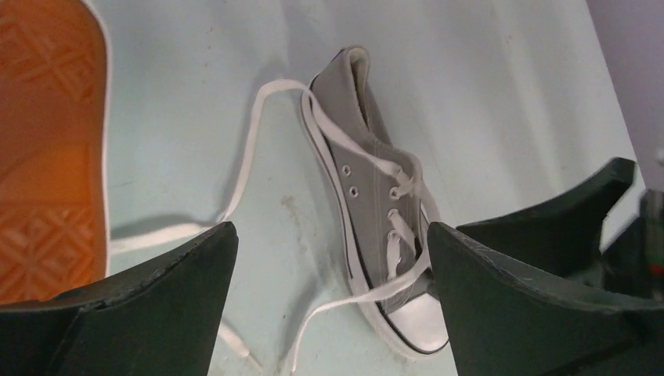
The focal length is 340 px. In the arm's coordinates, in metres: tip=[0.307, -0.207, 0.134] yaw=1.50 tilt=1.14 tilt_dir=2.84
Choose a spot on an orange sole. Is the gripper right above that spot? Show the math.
Orange sole: at (52, 37)
Where the gripper would land: (259, 241)
Error right in the image ≈ -0.129 m
Error up in the image ≈ 0.102 m
Image right, in the arm's axes = (cos(yaw), sin(yaw)) = (cos(1.50), sin(1.50)) = (0.071, 0.997)
Image up, in the arm's axes = (-sin(yaw), cos(yaw)) = (-0.997, 0.071)
Move = error right · image right + error up · image up = -0.129 · (0.071, 0.997) + 0.102 · (-0.997, 0.071) = (-0.111, -0.121) m
New position = tip + move = (0.307, -0.207) + (-0.111, -0.121) = (0.196, -0.328) m
Distance to move = √((-0.111)² + (-0.121)²) = 0.164 m
Lined up (within 0.02 m)? 0.164 ≥ 0.02, so no
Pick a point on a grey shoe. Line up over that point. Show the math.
Grey shoe: at (379, 200)
Where the gripper would land: (259, 241)
Error right in the image ≈ 0.076 m
Error up in the image ≈ 0.029 m
Image right, in the arm's axes = (cos(yaw), sin(yaw)) = (cos(1.50), sin(1.50)) = (0.071, 0.997)
Image up, in the arm's axes = (-sin(yaw), cos(yaw)) = (-0.997, 0.071)
Move = error right · image right + error up · image up = 0.076 · (0.071, 0.997) + 0.029 · (-0.997, 0.071) = (-0.024, 0.078) m
New position = tip + move = (0.307, -0.207) + (-0.024, 0.078) = (0.283, -0.129) m
Distance to move = √((-0.024)² + 0.078²) = 0.082 m
Lined up already (within 0.02 m)? 0.082 ≥ 0.02, so no
